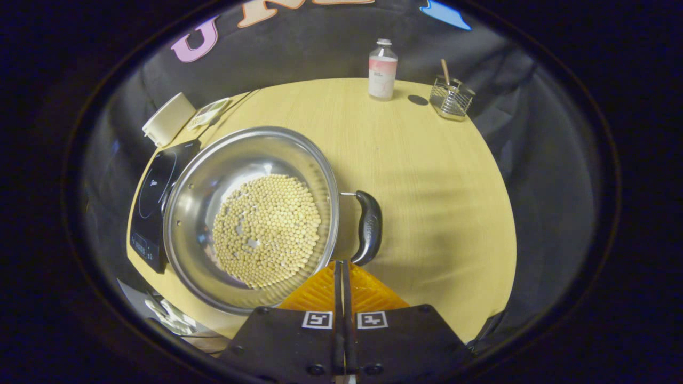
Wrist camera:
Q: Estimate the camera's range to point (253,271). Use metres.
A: 0.197 meters
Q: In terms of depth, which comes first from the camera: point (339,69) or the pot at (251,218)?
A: The pot at (251,218)
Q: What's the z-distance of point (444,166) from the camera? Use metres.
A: 0.258 meters
